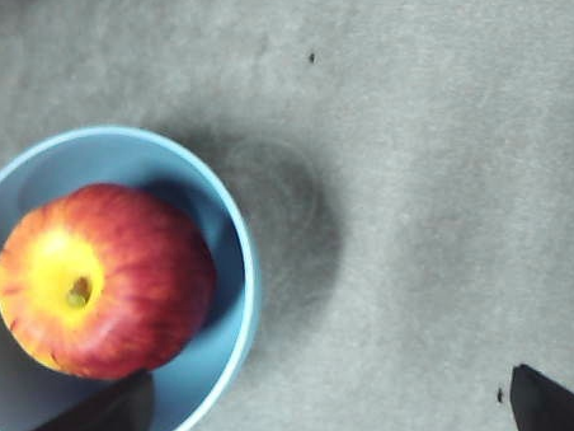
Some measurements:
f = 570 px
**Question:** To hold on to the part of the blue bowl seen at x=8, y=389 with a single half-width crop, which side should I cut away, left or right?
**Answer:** Right.

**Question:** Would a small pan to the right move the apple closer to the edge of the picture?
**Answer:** Yes.

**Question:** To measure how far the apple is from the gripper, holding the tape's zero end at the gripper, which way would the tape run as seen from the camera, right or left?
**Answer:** Left.

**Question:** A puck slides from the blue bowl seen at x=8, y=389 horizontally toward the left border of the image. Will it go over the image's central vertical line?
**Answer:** No.

